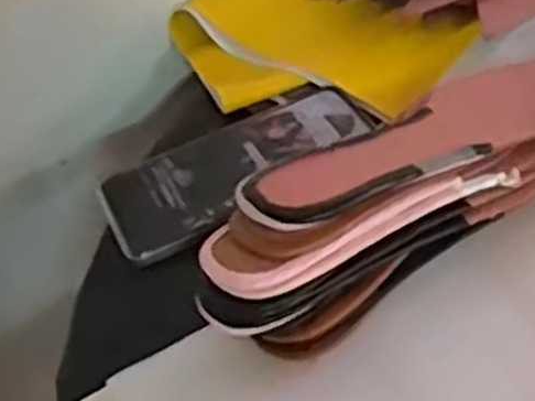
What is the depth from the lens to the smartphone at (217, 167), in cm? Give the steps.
Opposite edges: (111, 232), (359, 108)
Real span across the line of sight ≈ 16.8 cm
Span in the image = sqrt((359 - 111)^2 + (232 - 108)^2) = 277 px
Focal length ≈ 860 px
Distance from the camera = focal length * real span / span in the image = 860 * 16.8 / 277 = 52.2 cm
